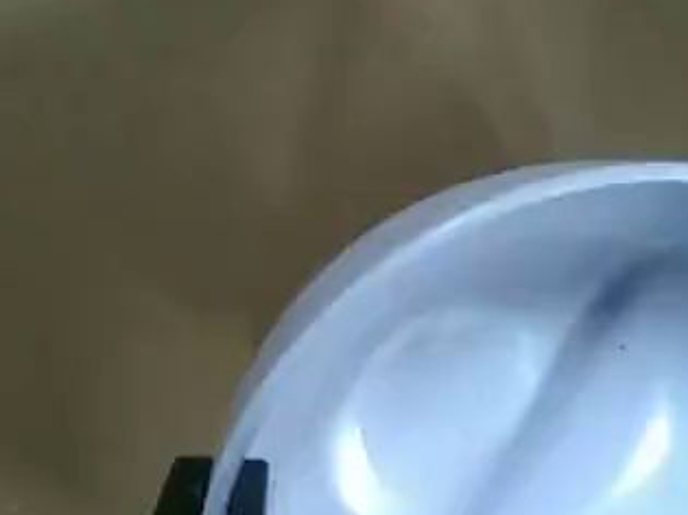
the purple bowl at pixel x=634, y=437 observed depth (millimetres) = 194
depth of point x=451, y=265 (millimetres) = 169
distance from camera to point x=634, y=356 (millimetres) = 189
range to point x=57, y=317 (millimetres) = 180
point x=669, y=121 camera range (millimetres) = 212
